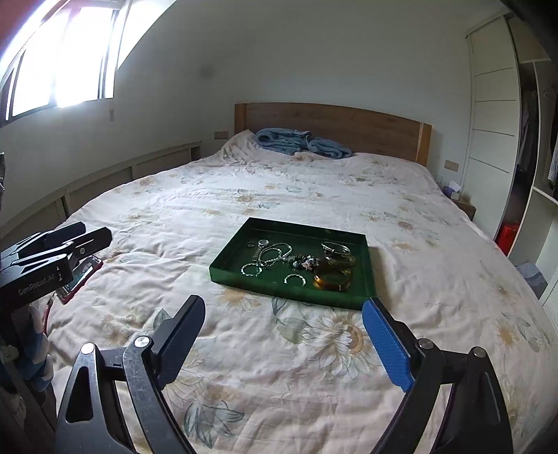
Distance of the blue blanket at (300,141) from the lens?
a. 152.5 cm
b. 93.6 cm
a
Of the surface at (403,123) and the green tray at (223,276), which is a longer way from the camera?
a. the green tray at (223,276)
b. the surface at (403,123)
b
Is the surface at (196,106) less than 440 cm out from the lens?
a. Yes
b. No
a
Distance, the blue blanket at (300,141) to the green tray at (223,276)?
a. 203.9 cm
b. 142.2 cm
b
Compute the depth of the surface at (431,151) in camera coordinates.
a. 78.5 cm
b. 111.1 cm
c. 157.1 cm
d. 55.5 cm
c
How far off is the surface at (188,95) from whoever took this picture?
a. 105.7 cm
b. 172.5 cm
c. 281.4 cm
b
